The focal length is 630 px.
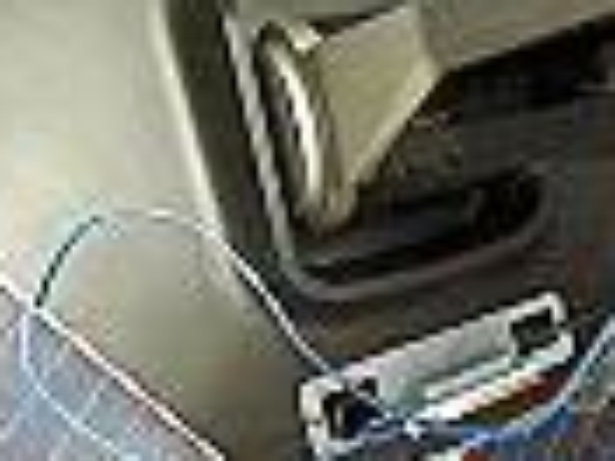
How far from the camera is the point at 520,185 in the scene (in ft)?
1.524

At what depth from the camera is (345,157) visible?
32.0 cm

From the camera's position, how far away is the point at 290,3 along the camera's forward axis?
17.92 inches

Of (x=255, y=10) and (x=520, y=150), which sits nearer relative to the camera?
(x=520, y=150)

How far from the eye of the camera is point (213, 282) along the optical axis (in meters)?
0.389

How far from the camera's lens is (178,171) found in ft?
1.280

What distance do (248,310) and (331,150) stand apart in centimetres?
12.3

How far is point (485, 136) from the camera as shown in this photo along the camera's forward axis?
0.253 metres

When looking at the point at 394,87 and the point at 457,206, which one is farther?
the point at 457,206

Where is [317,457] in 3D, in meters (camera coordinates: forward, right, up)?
(0.376, 0.007, -0.138)

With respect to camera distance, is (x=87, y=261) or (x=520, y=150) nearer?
(x=520, y=150)

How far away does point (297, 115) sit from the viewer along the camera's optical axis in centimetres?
33.2

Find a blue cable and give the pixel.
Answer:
(143, 213)

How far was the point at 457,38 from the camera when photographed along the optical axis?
232 millimetres

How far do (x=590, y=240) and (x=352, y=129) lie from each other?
0.272 m

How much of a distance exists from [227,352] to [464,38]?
0.242m

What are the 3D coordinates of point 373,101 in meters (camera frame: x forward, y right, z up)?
(0.287, 0.031, 0.059)

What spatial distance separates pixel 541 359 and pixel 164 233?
28.8 cm
